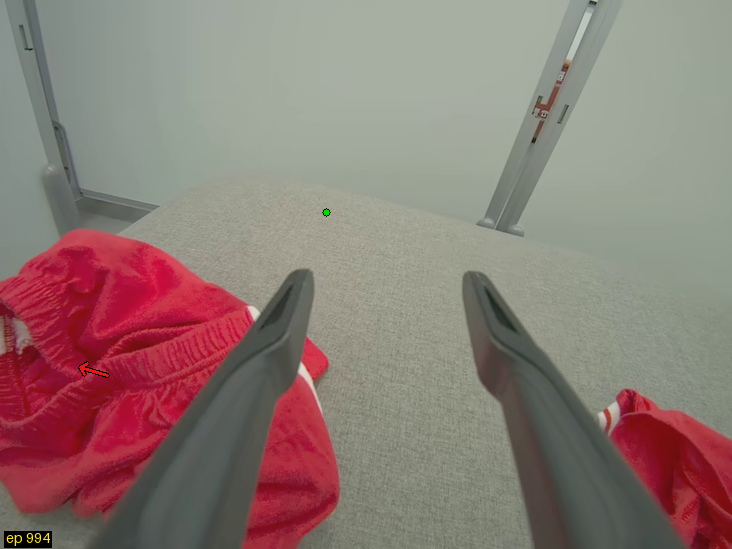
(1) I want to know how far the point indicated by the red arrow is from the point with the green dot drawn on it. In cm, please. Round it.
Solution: 30
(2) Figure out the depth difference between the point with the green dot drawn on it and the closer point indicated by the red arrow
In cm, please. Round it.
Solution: 26
